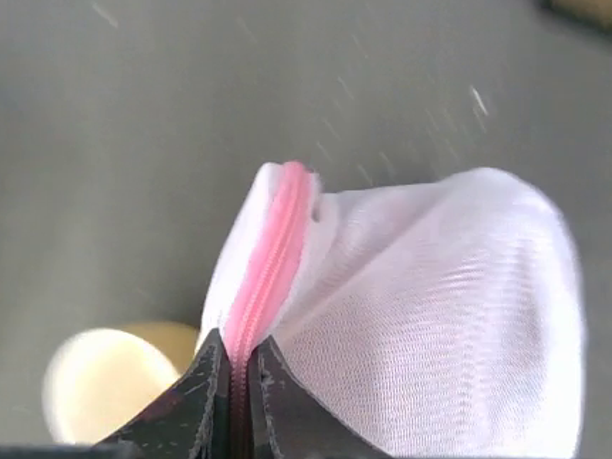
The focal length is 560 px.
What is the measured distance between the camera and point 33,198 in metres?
0.425

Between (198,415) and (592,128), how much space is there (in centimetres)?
33.6

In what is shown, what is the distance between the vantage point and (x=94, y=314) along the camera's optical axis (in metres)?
0.408

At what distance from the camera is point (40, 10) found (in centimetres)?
43.3

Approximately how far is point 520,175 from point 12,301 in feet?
1.257

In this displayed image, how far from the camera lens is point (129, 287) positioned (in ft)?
1.324

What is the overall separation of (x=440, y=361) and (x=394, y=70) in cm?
23.1

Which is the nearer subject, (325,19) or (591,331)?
(591,331)

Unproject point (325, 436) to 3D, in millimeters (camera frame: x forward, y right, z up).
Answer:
(78, 3, -30)

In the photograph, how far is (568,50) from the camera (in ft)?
1.163

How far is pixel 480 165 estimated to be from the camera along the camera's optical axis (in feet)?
1.182

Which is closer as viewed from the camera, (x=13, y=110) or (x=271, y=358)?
(x=271, y=358)

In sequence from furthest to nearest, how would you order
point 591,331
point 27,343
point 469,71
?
point 27,343, point 469,71, point 591,331

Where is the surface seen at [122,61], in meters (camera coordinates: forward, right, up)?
(0.415, -0.138, 0.126)

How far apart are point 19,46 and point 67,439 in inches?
12.45

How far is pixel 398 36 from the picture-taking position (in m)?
0.376

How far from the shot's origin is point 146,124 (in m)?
0.408

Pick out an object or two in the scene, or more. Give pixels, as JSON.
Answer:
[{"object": "laundry bag", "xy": [442, 317]}]
